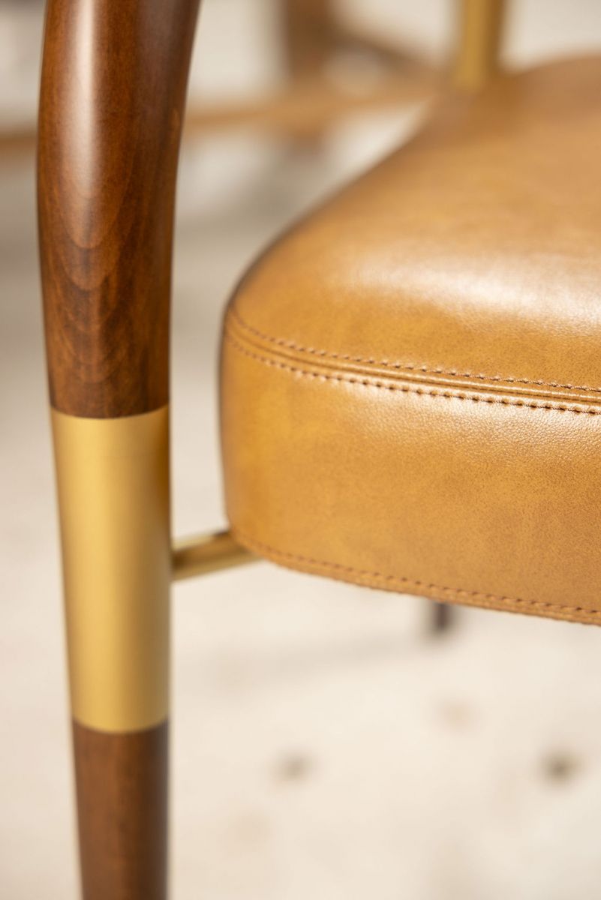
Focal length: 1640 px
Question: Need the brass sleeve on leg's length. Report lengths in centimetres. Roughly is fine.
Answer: The length of the brass sleeve on leg is about 10 cm.

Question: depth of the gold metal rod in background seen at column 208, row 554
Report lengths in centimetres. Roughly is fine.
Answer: The distance between the camera and the gold metal rod in background seen at column 208, row 554 comes out to 56 cm.

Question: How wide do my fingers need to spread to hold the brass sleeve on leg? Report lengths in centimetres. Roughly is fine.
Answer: The physical width of the brass sleeve on leg comes out to 3 cm.

